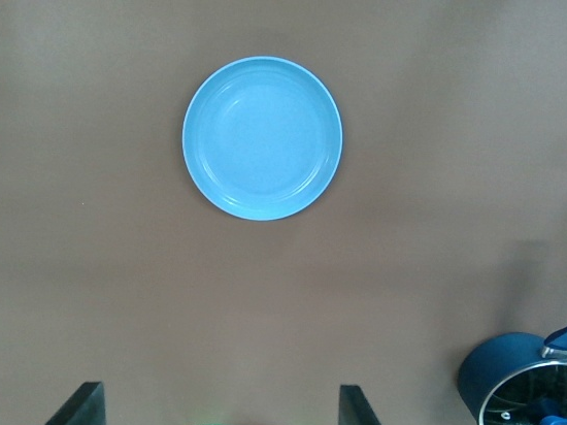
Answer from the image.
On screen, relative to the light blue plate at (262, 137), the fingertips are lower.
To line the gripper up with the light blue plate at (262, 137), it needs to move 0.027 metres to the right.
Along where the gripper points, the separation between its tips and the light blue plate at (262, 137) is 0.370 metres.
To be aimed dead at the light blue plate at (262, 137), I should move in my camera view up.
